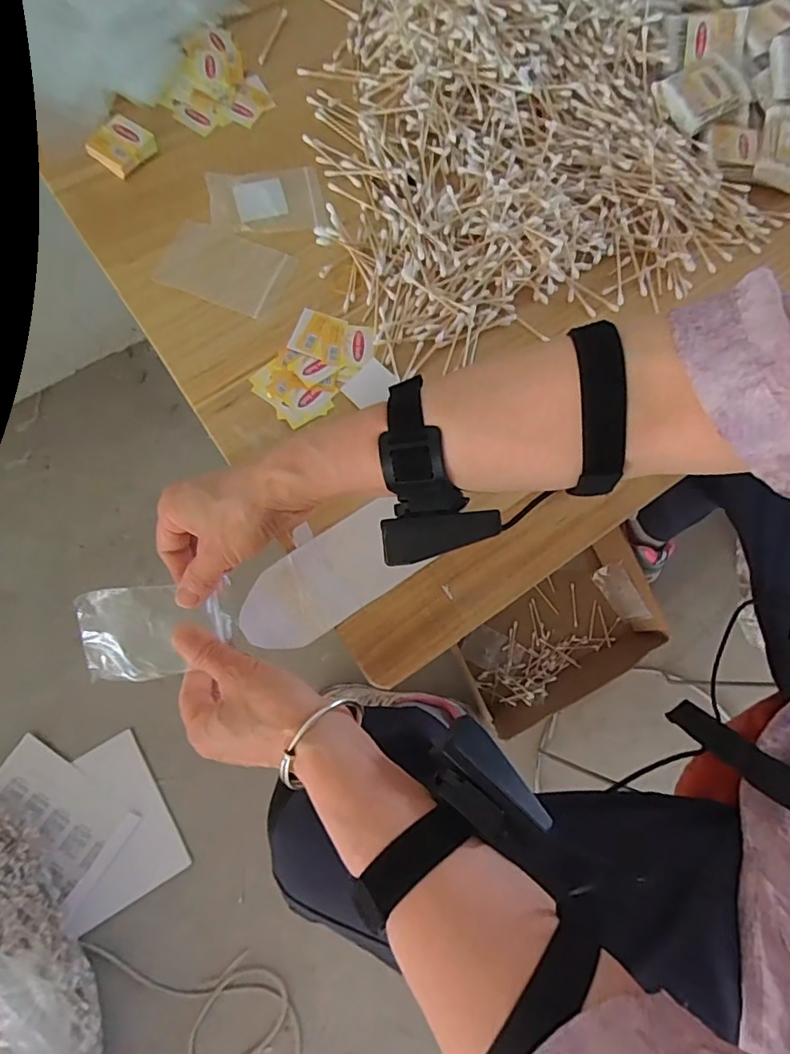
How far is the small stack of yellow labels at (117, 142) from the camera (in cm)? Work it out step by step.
Edge pixels: (100, 126), (146, 162)
Physical size ≈ 5.3 cm
Apparent size = √((146 − 100)² + (162 − 126)²) = 58 px
Focal length ≈ 540 px
Distance from the camera = focal length × physical size / apparent size = 540 × 5.3 / 58 = 49.3 cm
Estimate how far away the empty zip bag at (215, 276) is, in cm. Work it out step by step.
Edge pixels: (167, 247), (279, 289)
Physical size ≈ 10.4 cm
Apparent size = √((279 − 167)² + (289 − 247)²) = 120 px
Distance from the camera = focal length × physical size / apparent size = 540 × 10.4 / 120 = 46.8 cm
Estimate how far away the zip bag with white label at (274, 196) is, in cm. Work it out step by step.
Edge pixels: (209, 207), (324, 199)
Physical size ≈ 10.3 cm
Apparent size = √((324 − 209)² + (207 − 199)²) = 115 px
Distance from the camera = focal length × physical size / apparent size = 540 × 10.3 / 115 = 48.4 cm
